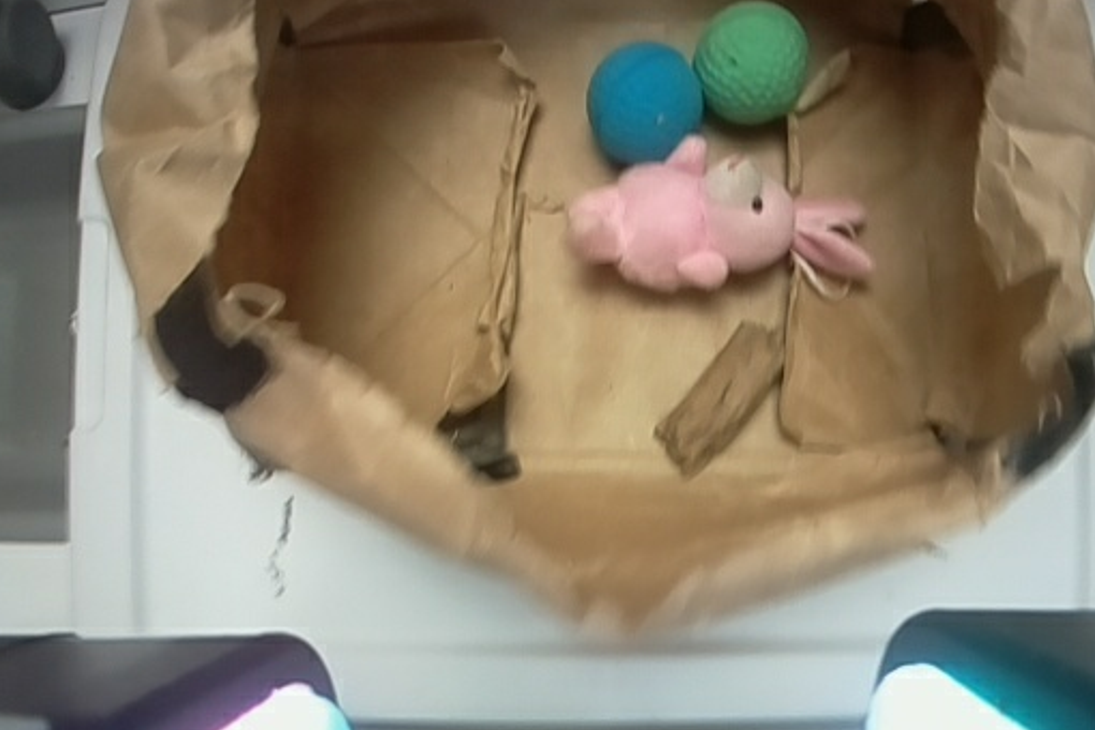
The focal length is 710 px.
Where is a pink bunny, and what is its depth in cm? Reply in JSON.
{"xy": [677, 226], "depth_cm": 23.3}
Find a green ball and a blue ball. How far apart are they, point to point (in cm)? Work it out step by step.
Green ball: pixel (754, 46), depth ≈ 22.8 cm
Blue ball: pixel (645, 104), depth ≈ 22.9 cm
Difference across the image ≈ 4.1 cm
Depth difference = 22.9 - 22.8 = 0.1 cm
Distance = √(difference across the image² + depth difference²) = √(4.1² + 0.1²) = 4.1 cm
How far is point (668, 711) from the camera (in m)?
0.255
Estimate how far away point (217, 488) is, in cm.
26.1
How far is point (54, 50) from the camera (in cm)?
27.6
